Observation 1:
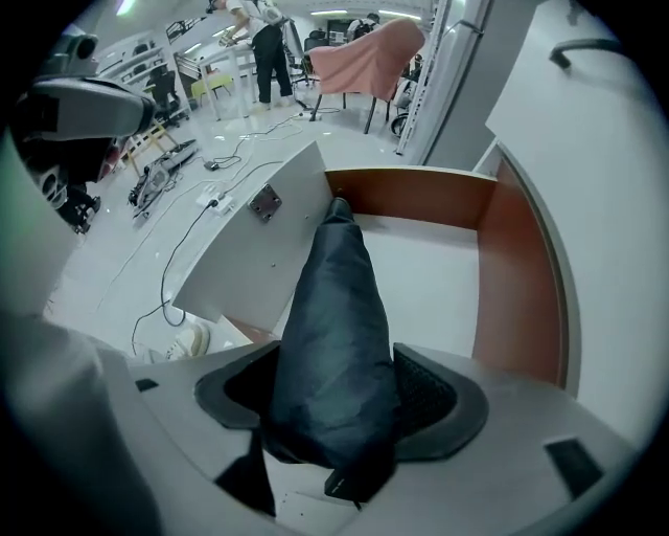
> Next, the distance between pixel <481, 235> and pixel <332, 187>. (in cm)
~27.2 cm
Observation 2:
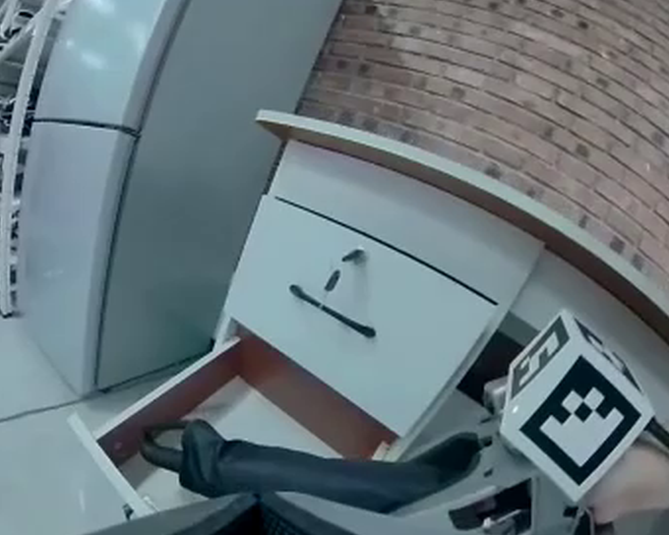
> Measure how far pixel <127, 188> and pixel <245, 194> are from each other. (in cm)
~40.0 cm
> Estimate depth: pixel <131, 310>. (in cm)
~61.4 cm
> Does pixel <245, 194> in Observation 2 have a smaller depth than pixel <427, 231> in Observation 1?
No
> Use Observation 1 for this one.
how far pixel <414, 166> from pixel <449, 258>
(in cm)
~14.5 cm
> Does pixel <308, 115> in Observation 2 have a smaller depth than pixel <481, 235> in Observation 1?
No
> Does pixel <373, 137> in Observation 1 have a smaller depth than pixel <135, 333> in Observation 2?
No
